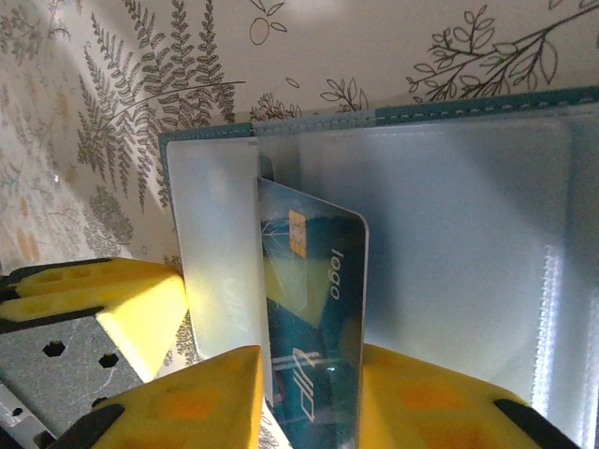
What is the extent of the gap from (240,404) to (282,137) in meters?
0.07

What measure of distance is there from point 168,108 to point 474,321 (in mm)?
139

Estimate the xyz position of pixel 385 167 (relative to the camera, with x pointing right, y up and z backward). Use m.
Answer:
(0.019, 0.013, -0.085)

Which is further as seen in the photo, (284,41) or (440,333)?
(284,41)

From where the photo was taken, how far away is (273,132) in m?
0.11

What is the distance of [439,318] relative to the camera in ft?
0.28

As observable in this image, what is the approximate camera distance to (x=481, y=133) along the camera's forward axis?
7.1 centimetres

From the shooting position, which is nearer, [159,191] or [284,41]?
[284,41]

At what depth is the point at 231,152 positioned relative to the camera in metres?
0.12

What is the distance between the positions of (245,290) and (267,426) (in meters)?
0.07

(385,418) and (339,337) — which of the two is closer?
(385,418)

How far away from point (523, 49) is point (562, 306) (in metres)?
0.05

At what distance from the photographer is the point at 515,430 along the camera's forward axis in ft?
0.18

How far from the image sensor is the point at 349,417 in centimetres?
8.6

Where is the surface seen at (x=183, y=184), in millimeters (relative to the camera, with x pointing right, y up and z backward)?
(-46, 15, -141)

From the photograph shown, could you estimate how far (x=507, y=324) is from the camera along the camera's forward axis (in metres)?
0.07

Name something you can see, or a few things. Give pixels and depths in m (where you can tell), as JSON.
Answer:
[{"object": "blue credit card", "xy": [314, 282], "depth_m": 0.089}, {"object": "clear sleeve", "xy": [216, 243]}]

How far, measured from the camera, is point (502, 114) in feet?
0.23
